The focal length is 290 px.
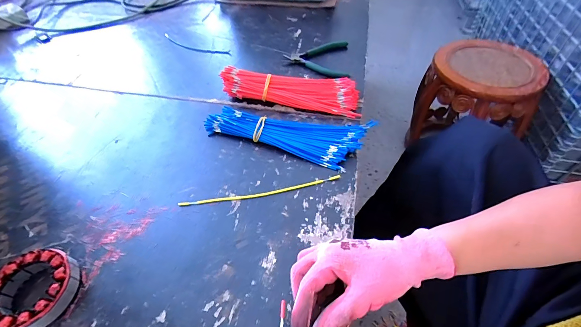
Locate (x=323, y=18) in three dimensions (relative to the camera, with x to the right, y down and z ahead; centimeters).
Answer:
(8.6, -38.4, 76.5)

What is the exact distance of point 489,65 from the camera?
35.78 inches

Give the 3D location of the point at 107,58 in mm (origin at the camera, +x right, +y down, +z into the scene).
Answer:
(-420, -239, 663)

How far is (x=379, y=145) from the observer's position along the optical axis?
3.902ft

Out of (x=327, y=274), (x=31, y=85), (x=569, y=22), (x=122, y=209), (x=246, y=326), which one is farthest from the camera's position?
(x=569, y=22)

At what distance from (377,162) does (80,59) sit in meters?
0.98

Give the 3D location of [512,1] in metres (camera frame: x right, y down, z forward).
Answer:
(0.830, -0.605, 1.081)

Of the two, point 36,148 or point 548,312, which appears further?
point 36,148

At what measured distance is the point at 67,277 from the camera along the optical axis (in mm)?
320

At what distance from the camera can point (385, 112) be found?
1328 millimetres

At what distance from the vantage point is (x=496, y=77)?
0.87 m

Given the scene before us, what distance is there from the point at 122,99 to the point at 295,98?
1.108ft

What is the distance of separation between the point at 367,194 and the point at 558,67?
67.2cm

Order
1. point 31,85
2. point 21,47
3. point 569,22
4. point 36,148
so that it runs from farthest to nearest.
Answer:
point 569,22 > point 21,47 > point 31,85 > point 36,148

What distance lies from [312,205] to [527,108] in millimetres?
817

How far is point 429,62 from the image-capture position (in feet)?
5.37

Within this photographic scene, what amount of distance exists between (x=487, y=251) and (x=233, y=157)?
1.131 feet

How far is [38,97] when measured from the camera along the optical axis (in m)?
0.57

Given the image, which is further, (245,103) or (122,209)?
(245,103)

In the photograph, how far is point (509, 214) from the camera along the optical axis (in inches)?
11.68

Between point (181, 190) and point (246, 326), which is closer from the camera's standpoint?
point (246, 326)

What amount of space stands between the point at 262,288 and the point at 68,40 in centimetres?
79.3

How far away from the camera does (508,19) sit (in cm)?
110.3
